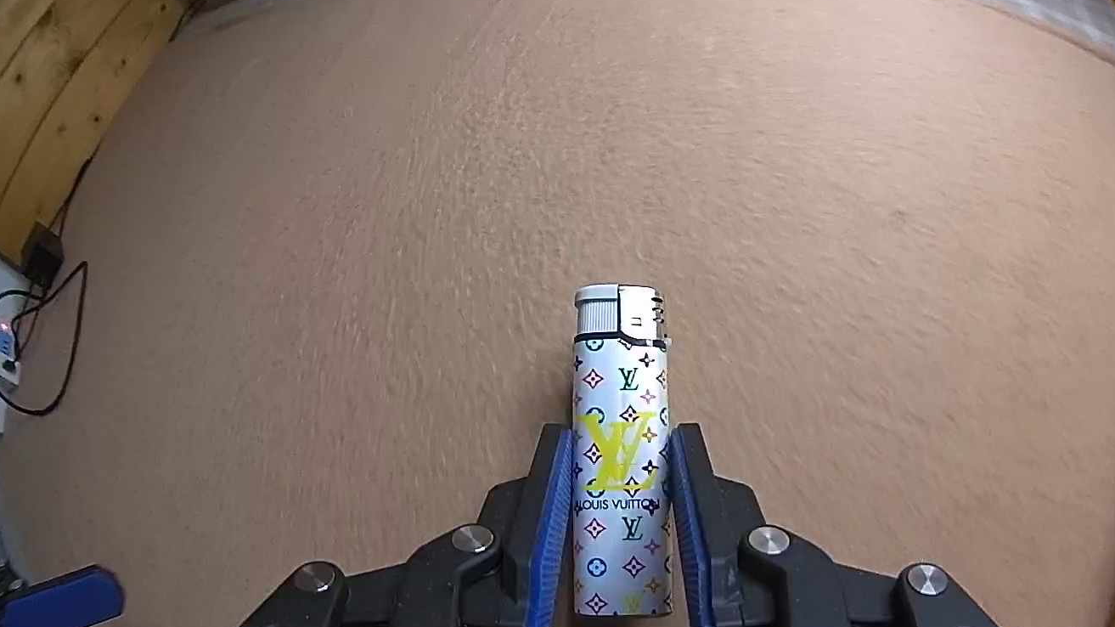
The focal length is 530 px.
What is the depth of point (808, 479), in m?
0.129
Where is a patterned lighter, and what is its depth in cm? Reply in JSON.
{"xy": [623, 568], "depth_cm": 10.9}
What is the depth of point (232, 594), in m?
0.142
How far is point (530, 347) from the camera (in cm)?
16.0
